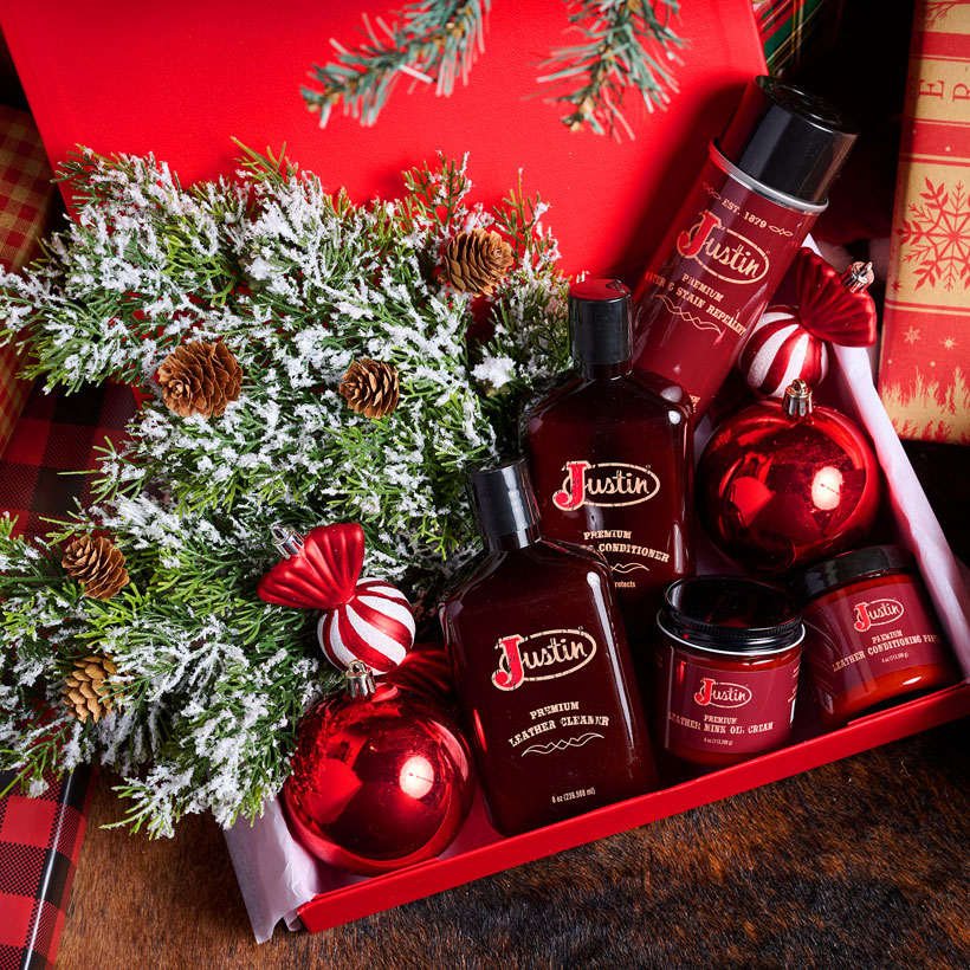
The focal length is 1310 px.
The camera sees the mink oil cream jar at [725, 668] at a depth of 0.548 metres.
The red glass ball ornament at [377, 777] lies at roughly 0.542 metres from the camera.
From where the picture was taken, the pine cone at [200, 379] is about 0.536 metres away.
